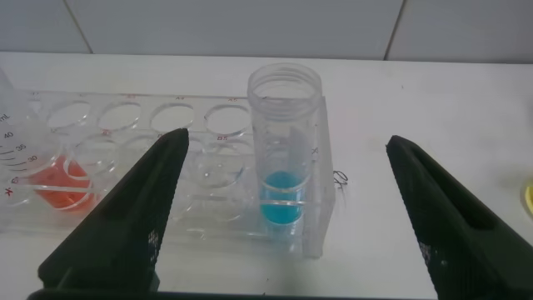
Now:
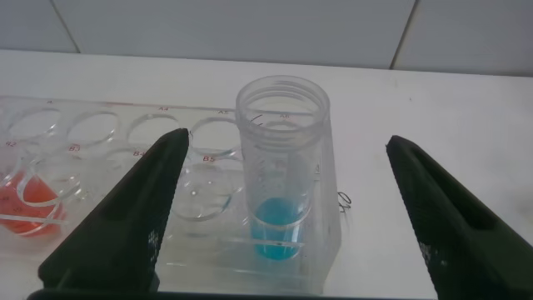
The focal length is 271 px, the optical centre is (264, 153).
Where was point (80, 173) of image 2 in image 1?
[113, 154]
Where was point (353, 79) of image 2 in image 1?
[349, 71]
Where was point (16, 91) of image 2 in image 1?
[38, 89]
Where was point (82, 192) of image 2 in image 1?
[115, 169]
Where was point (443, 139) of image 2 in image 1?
[432, 123]
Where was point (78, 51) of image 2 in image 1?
[91, 51]
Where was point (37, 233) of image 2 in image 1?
[73, 209]
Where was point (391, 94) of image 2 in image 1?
[385, 84]
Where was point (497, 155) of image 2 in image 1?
[481, 136]
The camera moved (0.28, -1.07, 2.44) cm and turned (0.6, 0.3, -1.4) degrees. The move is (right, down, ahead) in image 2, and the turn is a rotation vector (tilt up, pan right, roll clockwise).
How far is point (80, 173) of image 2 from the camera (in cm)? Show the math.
Same point in image 1: (113, 154)
Lens distortion: small
Without the rotation = (113, 154) rotated by (-0.6, -0.3, 1.4) degrees = (111, 153)
Parallax in x = 111 - 80 = 31 px
Pixels from centre = 111 - 264 = -153 px
Depth = (focal length * move right - pixels from centre * move ahead) / parallax = (271 * 0.28 - (-153) * 2.44) / 31 = (75.88 - (-373.32)) / 31 = 449.2 / 31 = 14.5 cm
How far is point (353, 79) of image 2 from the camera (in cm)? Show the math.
Same point in image 1: (349, 71)
Lens distortion: small
Without the rotation = (349, 71) rotated by (-0.6, -0.3, 1.4) degrees = (349, 76)
Parallax in x = 349 - 353 = -4 px, too small to triangulate
Depth ~ 31.4 cm
